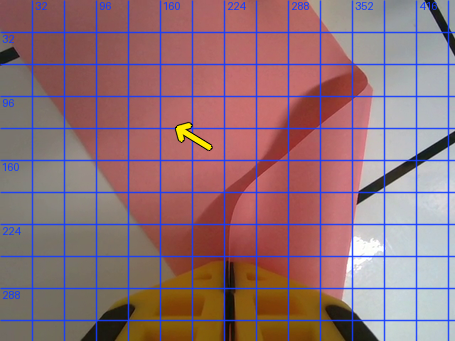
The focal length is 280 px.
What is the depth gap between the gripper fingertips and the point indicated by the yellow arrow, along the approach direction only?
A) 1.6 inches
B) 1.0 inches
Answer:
B
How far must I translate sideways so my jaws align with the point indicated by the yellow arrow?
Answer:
0.7 inches left
